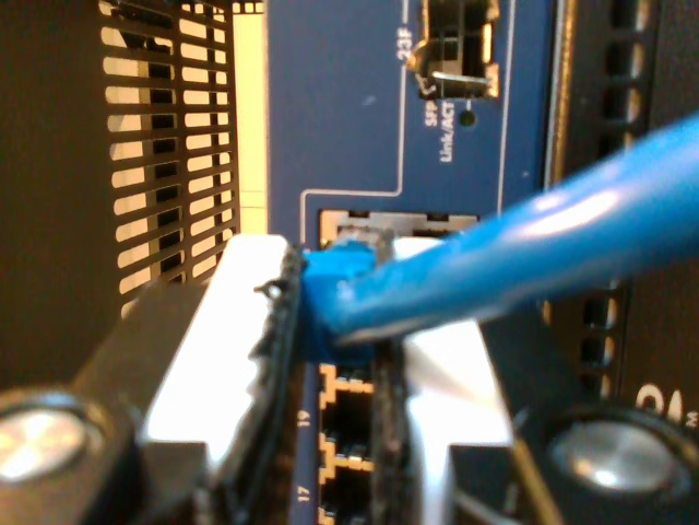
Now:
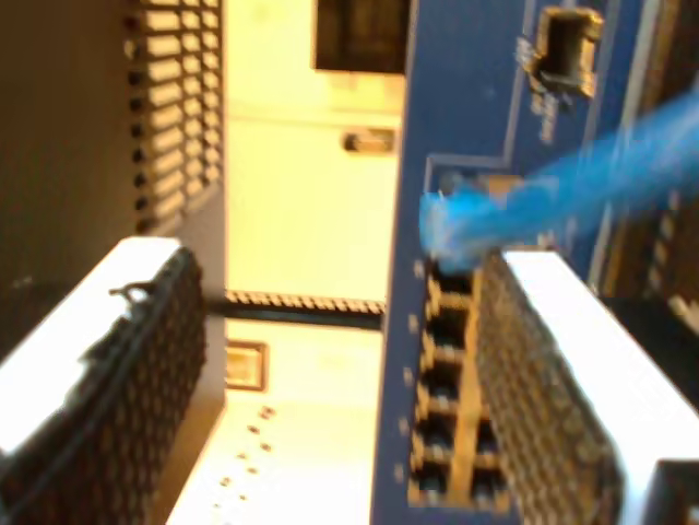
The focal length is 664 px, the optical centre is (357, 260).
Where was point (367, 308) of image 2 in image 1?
hidden
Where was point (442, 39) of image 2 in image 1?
[302, 39]
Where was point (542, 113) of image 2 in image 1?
[439, 125]
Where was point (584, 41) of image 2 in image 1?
[482, 25]
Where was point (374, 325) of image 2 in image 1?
hidden
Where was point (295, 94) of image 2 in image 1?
hidden
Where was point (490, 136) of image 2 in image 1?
[377, 159]
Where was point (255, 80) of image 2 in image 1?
hidden
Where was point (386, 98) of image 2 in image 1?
hidden
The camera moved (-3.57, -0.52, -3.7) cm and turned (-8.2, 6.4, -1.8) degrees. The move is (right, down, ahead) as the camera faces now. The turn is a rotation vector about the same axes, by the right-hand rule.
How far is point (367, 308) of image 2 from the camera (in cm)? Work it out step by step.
Same point in image 1: hidden, so can't triangulate
Estimated depth ≈ 87.6 cm
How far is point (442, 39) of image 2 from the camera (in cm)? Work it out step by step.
Same point in image 1: (302, 39)
Lens distortion: small
With the camera's turn undone = (302, 39) rotated by (8.2, -6.4, 1.8) degrees = (230, -80)
Shift in x = 230 - 442 = -212 px
Pixels from centre = 230 - 357 = -127 px
Depth = (focal length × move right - pixels from centre × move ahead) / shift = (664 × (-3.57) - (-127) × (-3.7)) / (-212) = (-2370.48 - 469.9) / (-212) = -2840.38 / (-212) = 13.4 cm
